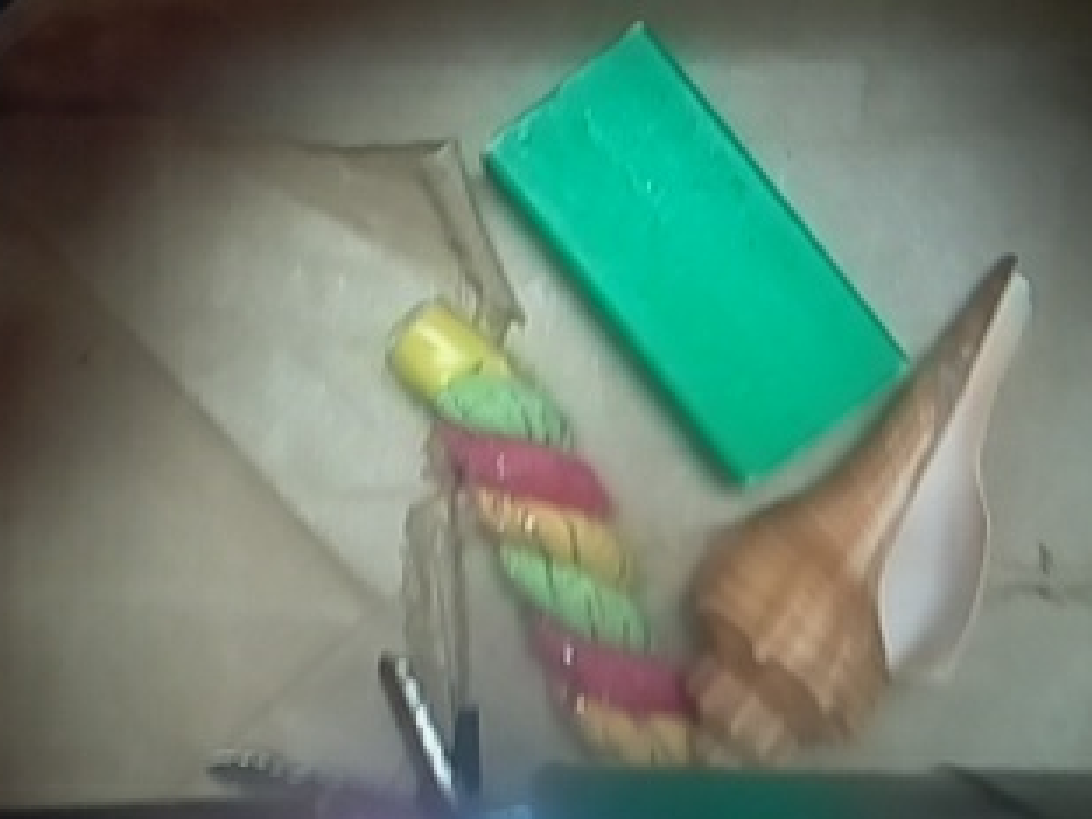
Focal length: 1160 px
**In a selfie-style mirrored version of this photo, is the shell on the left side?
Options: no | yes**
yes

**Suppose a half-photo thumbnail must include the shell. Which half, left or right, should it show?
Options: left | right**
right

